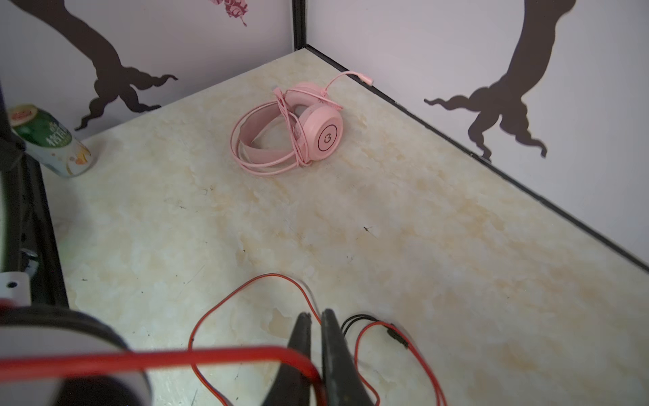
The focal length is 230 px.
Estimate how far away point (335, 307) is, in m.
0.327
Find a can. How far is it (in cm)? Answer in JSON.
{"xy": [52, 145], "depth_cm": 38.9}
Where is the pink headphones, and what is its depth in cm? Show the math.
Pixel: (314, 130)
Edges: (293, 87), (315, 160)
Span in the image = √((315 − 293)² + (160 − 87)²) = 76 px
True span ≈ 14.4 cm
Distance = focal length × true span / span in the image = 230 × 14.4 / 76 = 43.6 cm
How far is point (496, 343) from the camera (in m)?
0.306
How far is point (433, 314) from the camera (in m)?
0.324
